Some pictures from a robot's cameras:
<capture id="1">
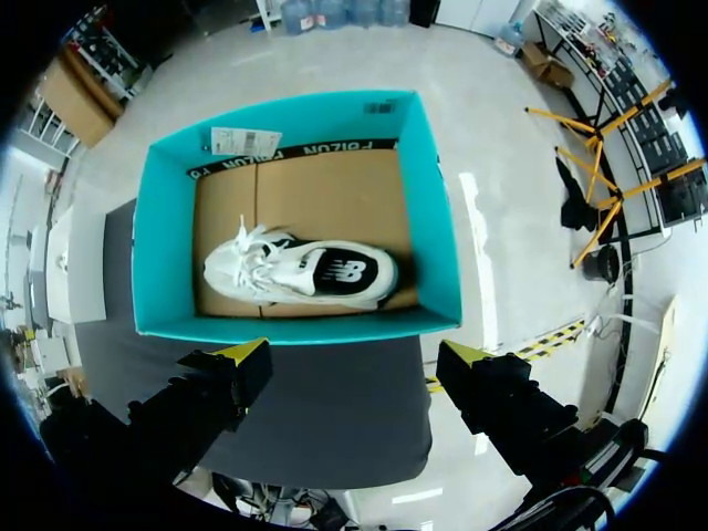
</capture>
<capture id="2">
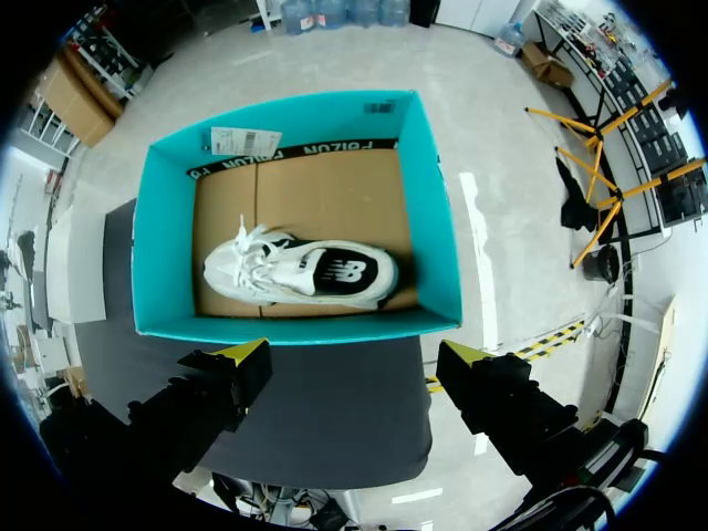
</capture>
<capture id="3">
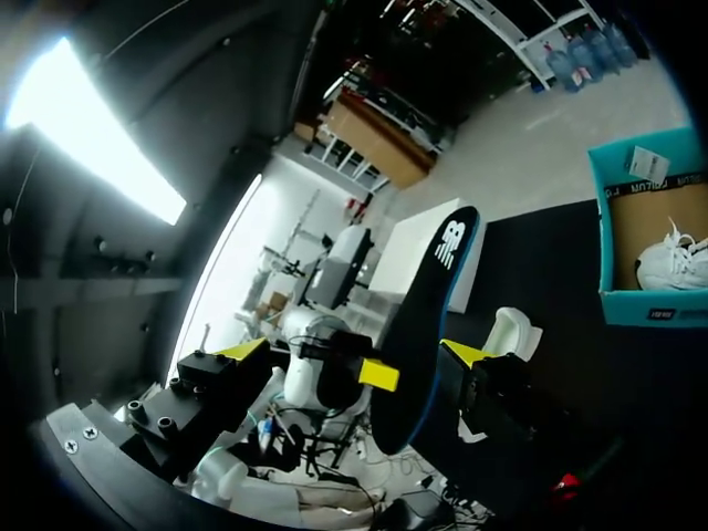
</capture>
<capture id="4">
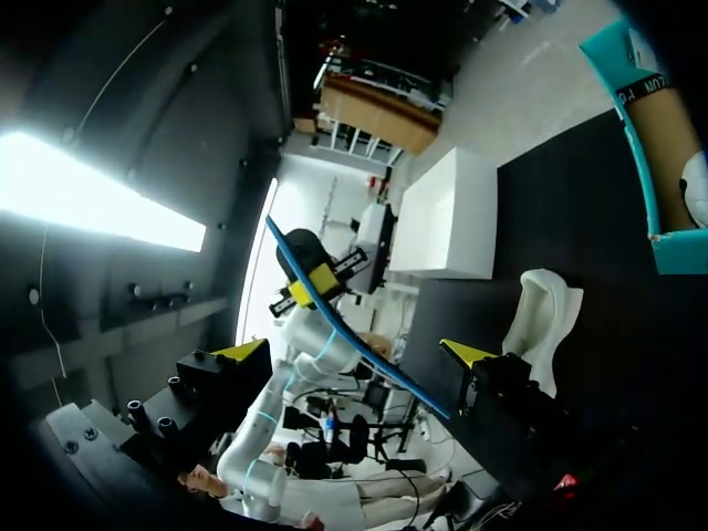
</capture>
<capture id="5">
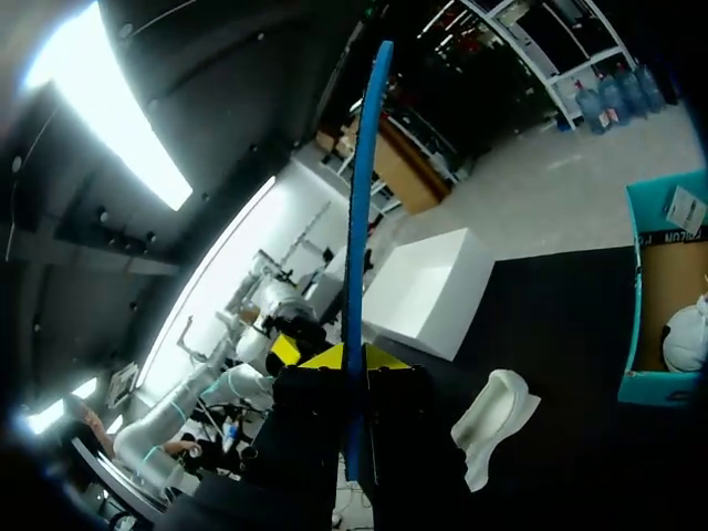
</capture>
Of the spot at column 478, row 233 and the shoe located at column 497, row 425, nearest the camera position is the shoe located at column 497, row 425.
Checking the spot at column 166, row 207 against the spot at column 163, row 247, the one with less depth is the spot at column 166, row 207.
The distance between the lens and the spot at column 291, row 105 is 3671 mm.
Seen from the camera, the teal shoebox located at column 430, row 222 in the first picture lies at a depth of 266 mm.
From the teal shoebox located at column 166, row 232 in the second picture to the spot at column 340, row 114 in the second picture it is 325 mm.
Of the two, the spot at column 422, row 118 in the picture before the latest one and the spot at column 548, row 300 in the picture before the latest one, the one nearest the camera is the spot at column 548, row 300 in the picture before the latest one.
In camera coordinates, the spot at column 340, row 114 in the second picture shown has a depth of 275 mm.
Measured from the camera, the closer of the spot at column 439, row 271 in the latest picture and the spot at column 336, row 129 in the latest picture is the spot at column 439, row 271 in the latest picture.
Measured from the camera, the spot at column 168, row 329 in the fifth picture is 3575 mm away.
